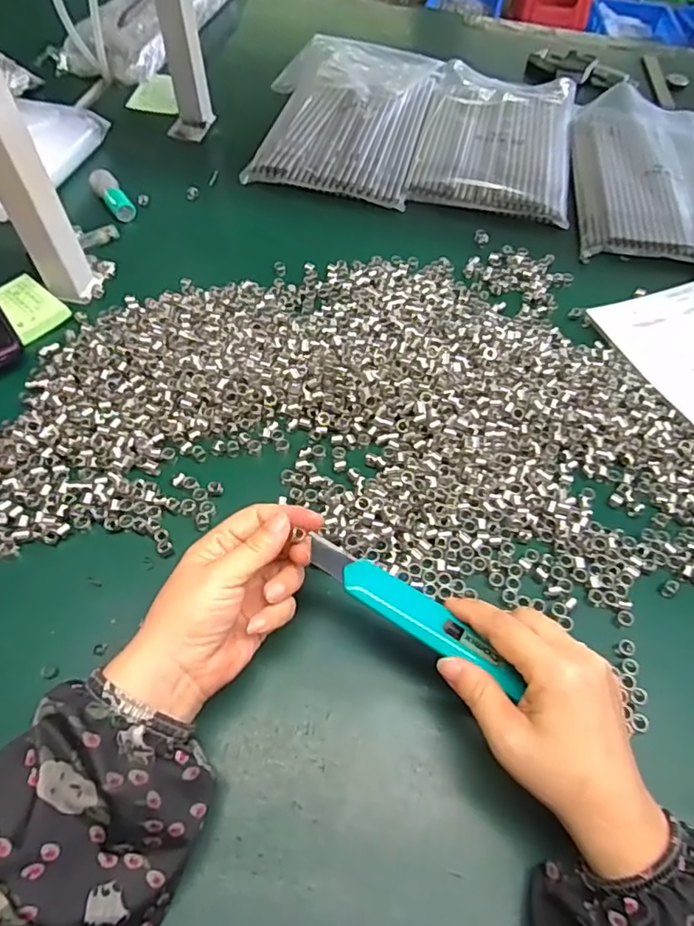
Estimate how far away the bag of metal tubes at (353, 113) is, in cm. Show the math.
Edges: (364, 41), (321, 192)
Real size ≈ 19.4 cm
Size in pixels = √((364 − 321)² + (192 − 41)²) = 157 px
Focal length ≈ 570 px
Distance = focal length × real size ÷ size in pixels = 570 × 19.4 ÷ 157 = 70.4 cm
